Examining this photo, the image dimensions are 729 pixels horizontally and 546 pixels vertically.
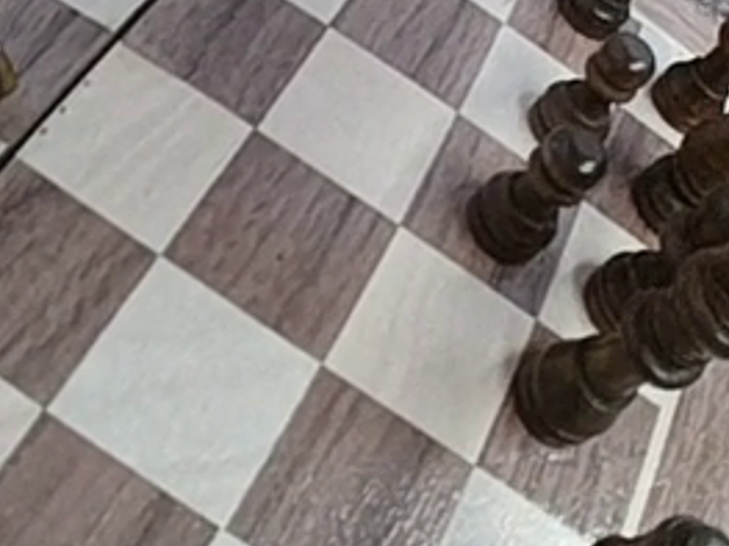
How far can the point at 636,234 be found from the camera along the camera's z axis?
18.7 cm

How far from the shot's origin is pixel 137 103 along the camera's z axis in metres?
0.15

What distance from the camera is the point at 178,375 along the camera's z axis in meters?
0.14

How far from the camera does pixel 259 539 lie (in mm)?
131

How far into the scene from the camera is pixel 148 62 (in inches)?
6.19

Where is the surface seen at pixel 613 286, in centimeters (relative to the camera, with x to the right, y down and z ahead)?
(4.5, 0.3, 16.7)

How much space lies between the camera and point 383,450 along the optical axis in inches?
5.69

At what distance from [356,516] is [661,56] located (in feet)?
0.44

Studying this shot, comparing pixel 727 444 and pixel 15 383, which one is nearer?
pixel 15 383

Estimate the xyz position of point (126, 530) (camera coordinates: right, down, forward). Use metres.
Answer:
(-0.031, 0.035, 0.123)

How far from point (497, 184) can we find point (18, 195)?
8.1 cm

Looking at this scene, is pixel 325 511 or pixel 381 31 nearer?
pixel 325 511

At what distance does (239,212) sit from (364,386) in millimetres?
34

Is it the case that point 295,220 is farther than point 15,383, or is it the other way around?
point 295,220

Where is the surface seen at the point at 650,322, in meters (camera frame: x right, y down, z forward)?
(0.041, 0.007, 0.131)

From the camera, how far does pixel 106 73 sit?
0.503 ft

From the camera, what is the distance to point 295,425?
14.0 centimetres

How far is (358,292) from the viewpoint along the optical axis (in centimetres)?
15.5

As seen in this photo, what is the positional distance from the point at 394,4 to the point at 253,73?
39 mm

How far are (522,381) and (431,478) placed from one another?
2.4 cm

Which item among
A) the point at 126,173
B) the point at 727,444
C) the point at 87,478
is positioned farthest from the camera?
the point at 727,444

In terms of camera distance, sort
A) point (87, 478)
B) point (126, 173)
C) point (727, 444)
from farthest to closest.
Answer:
point (727, 444) > point (126, 173) > point (87, 478)

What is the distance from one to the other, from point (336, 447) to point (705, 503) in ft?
0.24
